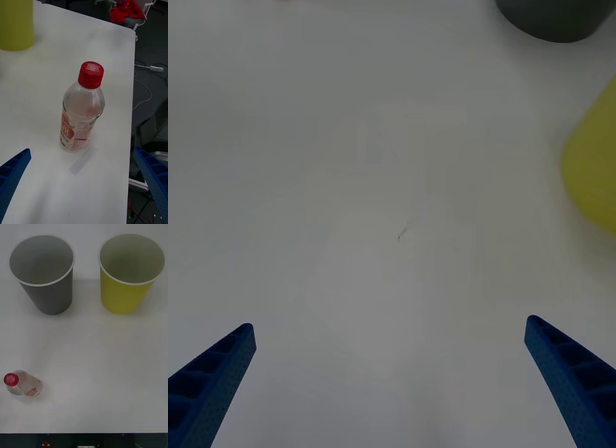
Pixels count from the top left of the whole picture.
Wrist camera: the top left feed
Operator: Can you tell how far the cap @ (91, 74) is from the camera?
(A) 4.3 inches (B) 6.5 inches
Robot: (B) 6.5 inches
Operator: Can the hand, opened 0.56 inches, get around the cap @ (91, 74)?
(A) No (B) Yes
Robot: (A) No
